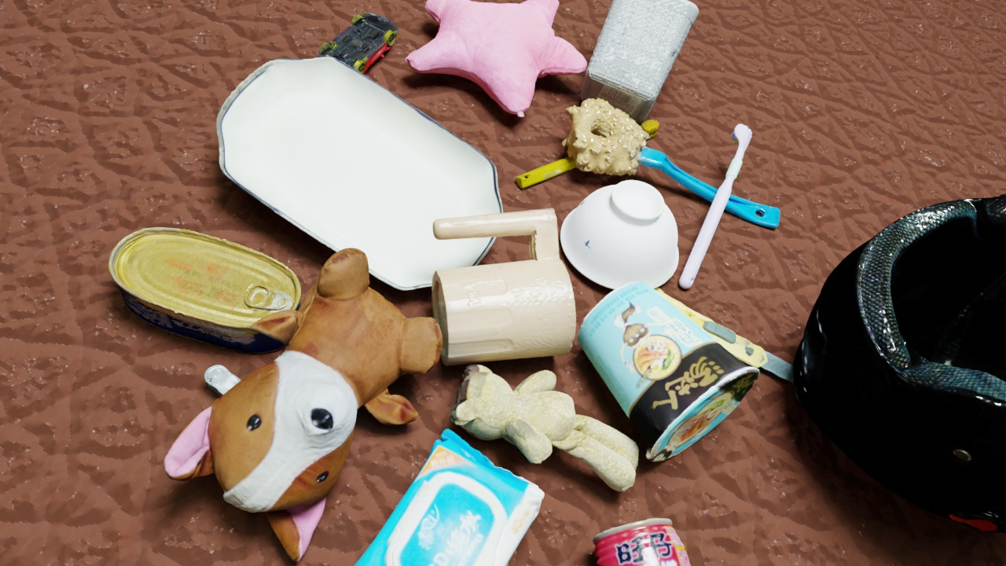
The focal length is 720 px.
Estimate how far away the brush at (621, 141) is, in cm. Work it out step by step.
Opposite edges: (562, 142), (780, 211)
Real size across the line of sight ≈ 23.8 cm
Size in pixels = sqrt((780 - 562)^2 + (211 - 142)^2) = 229 px
Depth = focal length * real size / size in pixels = 720 * 23.8 / 229 = 74.8 cm
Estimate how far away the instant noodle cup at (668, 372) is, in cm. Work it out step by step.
Opposite edges: (599, 301), (715, 428)
Real size across the line of sight ≈ 14.1 cm
Size in pixels = sqrt((715 - 599)^2 + (428 - 301)^2) = 172 px
Depth = focal length * real size / size in pixels = 720 * 14.1 / 172 = 59.0 cm
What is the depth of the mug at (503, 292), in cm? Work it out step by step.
Opposite edges: (504, 212), (504, 360)
Real size across the line of sight ≈ 12.3 cm
Size in pixels = 360 - 212 = 148 px
Depth = focal length * real size / size in pixels = 720 * 12.3 / 148 = 59.8 cm
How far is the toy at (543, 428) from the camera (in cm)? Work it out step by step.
Opposite edges: (458, 391), (639, 452)
Real size across the line of sight ≈ 15.0 cm
Size in pixels = sqrt((639 - 458)^2 + (452 - 391)^2) = 191 px
Depth = focal length * real size / size in pixels = 720 * 15.0 / 191 = 56.5 cm
